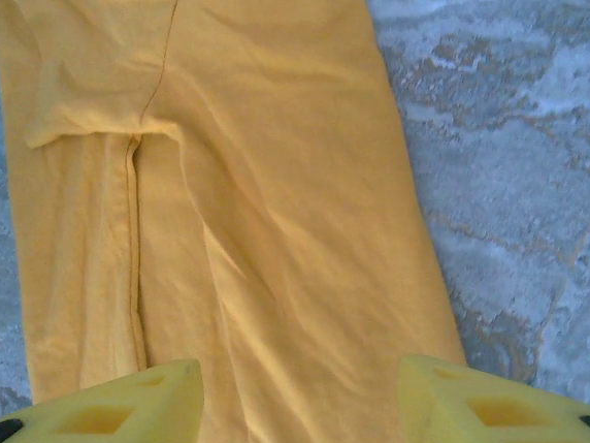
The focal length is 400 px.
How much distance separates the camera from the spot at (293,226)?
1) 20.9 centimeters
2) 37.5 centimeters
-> 1)
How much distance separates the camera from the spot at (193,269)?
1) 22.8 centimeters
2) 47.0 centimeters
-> 1)
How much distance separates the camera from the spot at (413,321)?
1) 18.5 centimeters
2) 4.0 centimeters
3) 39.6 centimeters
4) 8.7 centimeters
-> 1)
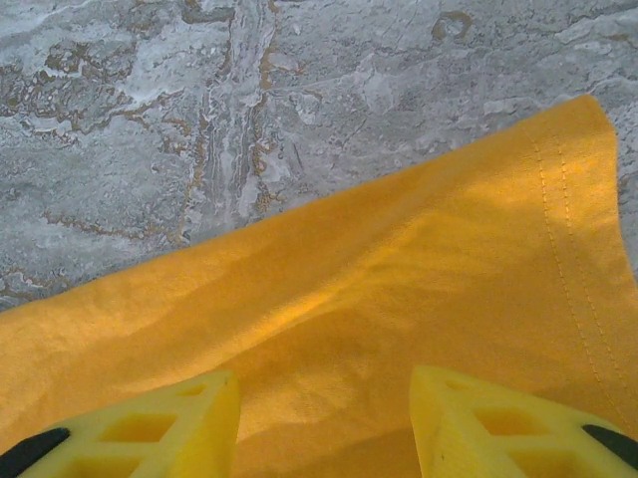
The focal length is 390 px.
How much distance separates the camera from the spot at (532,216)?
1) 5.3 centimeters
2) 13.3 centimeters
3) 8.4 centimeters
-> 2)
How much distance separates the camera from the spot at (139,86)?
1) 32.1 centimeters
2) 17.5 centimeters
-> 2)
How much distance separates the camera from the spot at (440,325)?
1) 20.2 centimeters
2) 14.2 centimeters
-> 2)
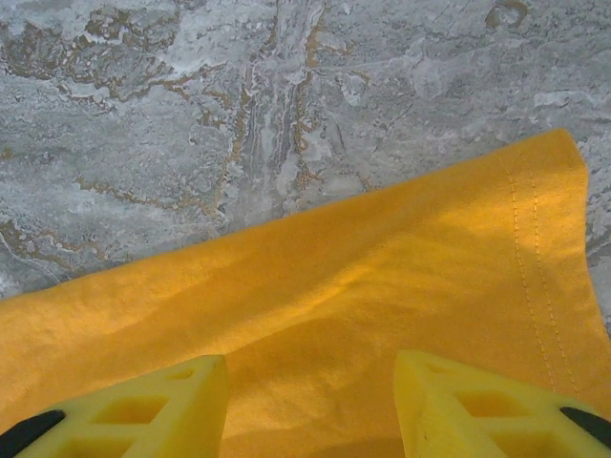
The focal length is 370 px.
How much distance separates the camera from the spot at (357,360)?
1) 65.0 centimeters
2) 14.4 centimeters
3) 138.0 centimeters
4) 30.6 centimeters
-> 2)
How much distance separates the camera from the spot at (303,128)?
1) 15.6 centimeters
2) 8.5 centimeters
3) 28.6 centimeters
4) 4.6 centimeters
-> 1)
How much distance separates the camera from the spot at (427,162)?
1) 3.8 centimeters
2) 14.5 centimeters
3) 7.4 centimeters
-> 2)
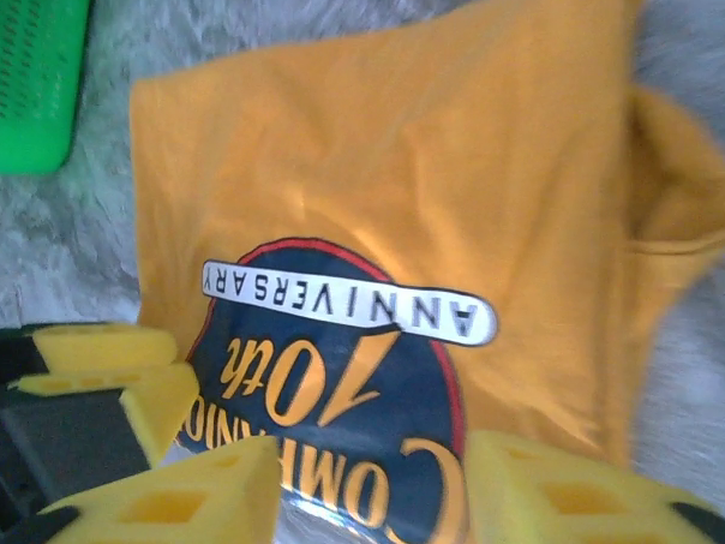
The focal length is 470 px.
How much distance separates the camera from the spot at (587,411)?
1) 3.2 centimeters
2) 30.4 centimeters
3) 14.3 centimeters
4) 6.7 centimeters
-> 3)
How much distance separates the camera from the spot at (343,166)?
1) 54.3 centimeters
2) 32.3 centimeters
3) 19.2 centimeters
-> 3)
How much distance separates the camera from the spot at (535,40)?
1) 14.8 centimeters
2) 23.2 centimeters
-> 1)
